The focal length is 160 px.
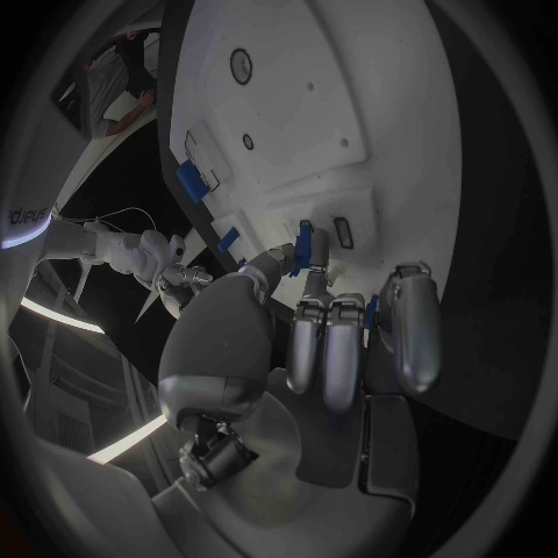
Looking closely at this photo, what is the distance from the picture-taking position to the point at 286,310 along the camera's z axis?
431mm

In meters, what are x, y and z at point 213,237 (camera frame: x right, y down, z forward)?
(-0.215, -0.106, 0.467)

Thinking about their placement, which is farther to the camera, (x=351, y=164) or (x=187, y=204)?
(x=187, y=204)

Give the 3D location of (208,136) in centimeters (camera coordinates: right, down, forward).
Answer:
(-8.5, -13.4, 14.4)

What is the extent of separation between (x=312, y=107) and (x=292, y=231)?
99mm

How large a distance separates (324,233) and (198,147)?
0.161 meters

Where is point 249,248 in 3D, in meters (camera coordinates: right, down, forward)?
(-0.053, -0.041, 0.254)

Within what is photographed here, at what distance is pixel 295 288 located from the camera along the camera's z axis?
0.267 metres

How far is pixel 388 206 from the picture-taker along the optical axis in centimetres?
8.2

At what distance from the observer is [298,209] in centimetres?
13.1

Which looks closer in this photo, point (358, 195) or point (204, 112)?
point (358, 195)

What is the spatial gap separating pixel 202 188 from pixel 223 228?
70 millimetres

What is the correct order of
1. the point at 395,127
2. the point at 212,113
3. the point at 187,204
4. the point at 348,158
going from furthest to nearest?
1. the point at 187,204
2. the point at 212,113
3. the point at 348,158
4. the point at 395,127

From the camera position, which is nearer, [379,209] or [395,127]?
[395,127]

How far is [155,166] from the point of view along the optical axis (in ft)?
2.787

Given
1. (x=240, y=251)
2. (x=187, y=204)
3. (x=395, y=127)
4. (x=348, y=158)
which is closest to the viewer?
(x=395, y=127)

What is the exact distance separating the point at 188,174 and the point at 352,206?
0.814ft

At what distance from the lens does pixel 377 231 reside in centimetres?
9.5

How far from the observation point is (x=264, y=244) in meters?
0.238

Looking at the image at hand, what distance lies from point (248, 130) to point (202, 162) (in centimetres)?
9.6

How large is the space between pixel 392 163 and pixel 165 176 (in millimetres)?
631

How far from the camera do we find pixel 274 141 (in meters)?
0.098

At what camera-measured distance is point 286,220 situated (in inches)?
5.97
